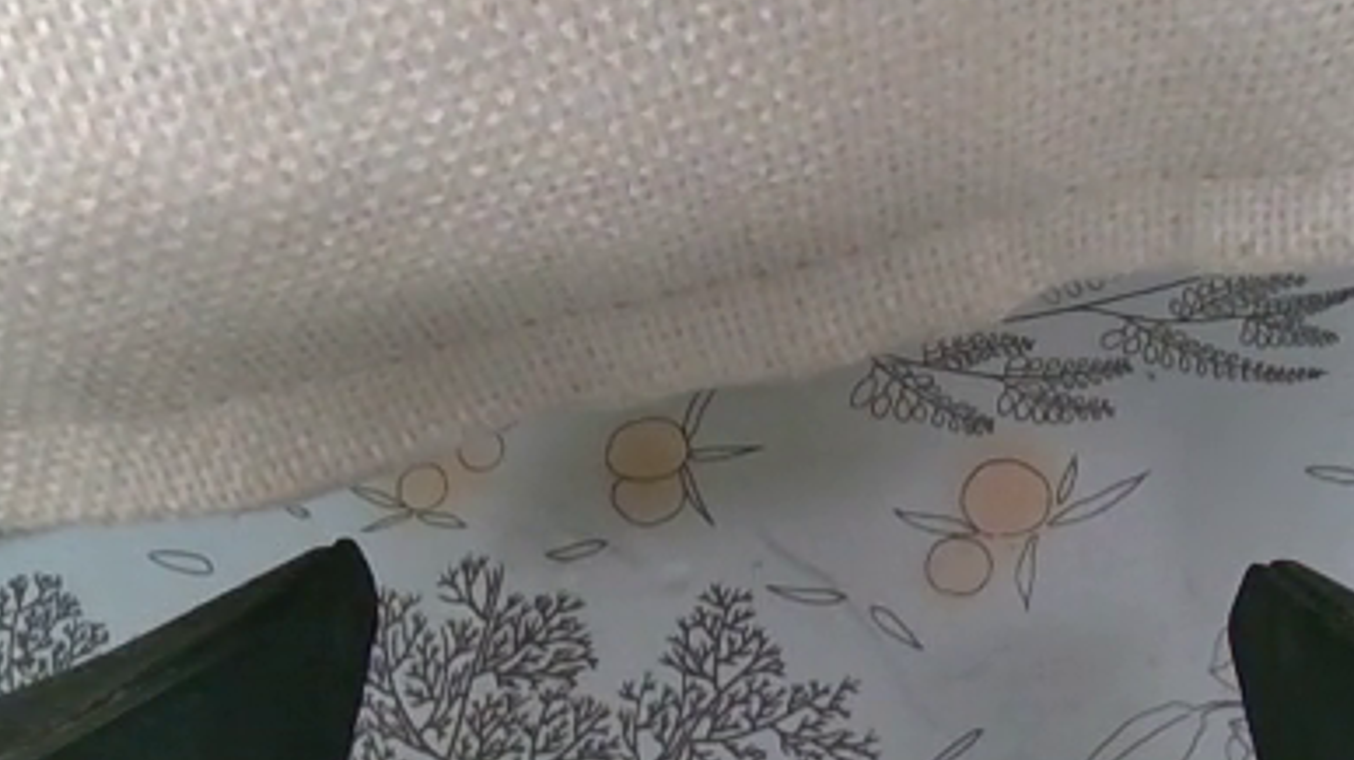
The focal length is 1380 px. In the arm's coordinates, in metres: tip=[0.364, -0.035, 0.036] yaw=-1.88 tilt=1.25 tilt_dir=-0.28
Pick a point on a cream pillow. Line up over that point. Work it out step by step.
Cream pillow: pixel (743, 1)
Where the gripper would land: (815, 645)
Error right in the picture ~ 0.001 m
Error up in the picture ~ 0.023 m
Picture right, in the arm's axes = (cos(yaw), sin(yaw)) = (cos(-1.88), sin(-1.88)) = (-0.304, -0.953)
Picture up, in the arm's axes = (-sin(yaw), cos(yaw)) = (0.953, -0.304)
Move = error right * picture right + error up * picture up = 0.001 * (-0.304, -0.953) + 0.023 * (0.953, -0.304) = (0.022, -0.008) m
Goal = tip + move = (0.364, -0.035) + (0.022, -0.008) = (0.386, -0.043) m
Distance to move = sqrt(0.022**2 + (-0.008)**2) = 0.023 m
Lined up before the move (within 0.02 m)? 0.023 >= 0.02, so no
